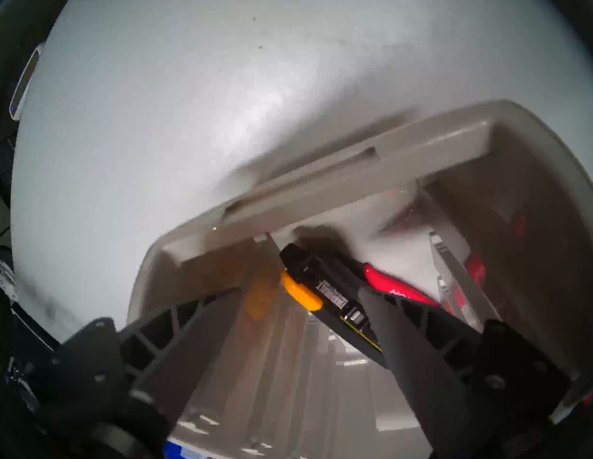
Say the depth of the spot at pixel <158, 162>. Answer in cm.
14.6
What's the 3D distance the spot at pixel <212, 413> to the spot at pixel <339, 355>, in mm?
153
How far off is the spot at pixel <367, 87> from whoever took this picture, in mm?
108
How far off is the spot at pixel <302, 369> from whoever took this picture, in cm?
17.1
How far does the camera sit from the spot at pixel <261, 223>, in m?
0.086
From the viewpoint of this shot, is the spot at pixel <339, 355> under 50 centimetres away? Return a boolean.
True
